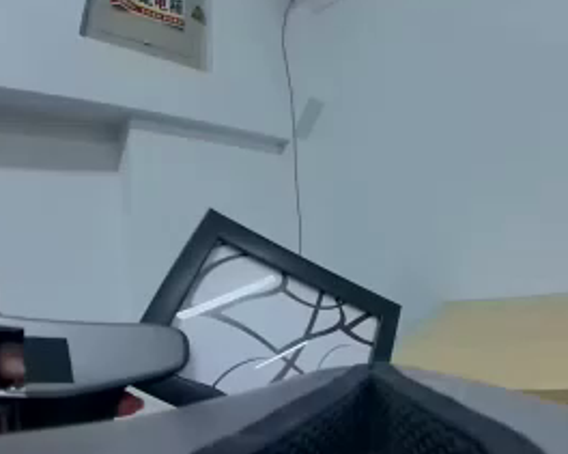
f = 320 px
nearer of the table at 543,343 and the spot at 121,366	spot at 121,366
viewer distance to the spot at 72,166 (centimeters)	92.8
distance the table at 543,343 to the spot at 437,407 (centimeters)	67.9
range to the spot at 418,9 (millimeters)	1037
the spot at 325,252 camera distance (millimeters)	1398
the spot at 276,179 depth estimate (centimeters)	137.6
